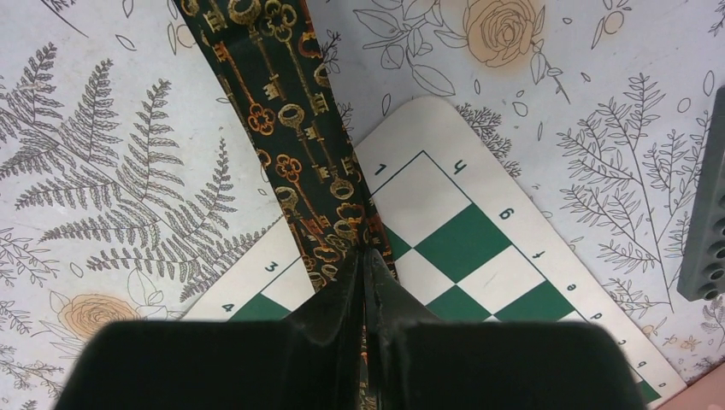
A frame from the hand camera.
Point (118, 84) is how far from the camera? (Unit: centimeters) 13.7
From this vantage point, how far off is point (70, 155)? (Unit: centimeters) 14.9
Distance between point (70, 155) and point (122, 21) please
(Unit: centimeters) 6.1
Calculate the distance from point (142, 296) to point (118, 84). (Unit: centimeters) 11.0
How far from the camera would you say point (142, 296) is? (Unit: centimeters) 19.1
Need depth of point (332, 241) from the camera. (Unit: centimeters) 15.1
